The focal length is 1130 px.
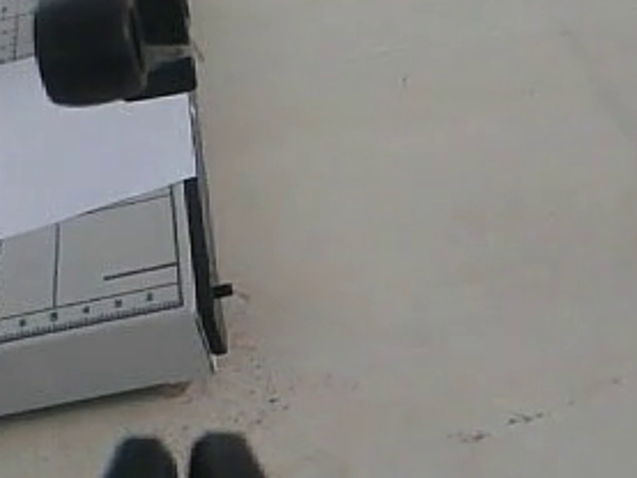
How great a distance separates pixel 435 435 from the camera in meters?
0.33

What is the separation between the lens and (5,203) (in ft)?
1.24

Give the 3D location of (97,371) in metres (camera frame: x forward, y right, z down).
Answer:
(0.343, -0.068, 0.041)

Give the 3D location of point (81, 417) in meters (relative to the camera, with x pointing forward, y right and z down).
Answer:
(0.356, -0.075, 0.057)

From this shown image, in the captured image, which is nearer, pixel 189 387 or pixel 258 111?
pixel 189 387

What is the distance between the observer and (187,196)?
36.4 centimetres

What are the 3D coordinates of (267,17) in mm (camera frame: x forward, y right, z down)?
(493, -22, -97)

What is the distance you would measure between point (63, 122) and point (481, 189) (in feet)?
0.49

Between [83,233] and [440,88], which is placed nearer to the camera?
[83,233]

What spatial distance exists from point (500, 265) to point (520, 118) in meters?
0.07

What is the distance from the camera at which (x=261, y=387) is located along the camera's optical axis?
1.163 ft

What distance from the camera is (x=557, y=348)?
1.144 ft

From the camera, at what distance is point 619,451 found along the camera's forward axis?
1.058 feet

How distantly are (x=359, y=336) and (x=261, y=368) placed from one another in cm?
3.3

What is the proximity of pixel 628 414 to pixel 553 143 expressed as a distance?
0.375 feet

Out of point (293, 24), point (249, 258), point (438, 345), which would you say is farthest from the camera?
point (293, 24)

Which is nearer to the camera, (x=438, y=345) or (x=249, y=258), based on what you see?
(x=438, y=345)

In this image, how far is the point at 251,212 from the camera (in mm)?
409

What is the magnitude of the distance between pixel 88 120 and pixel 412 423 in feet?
0.52

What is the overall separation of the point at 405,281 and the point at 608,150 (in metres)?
0.09

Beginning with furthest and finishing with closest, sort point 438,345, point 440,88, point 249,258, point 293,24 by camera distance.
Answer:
point 293,24, point 440,88, point 249,258, point 438,345

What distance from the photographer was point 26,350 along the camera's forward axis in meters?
0.33

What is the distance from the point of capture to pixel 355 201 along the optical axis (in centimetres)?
40.5
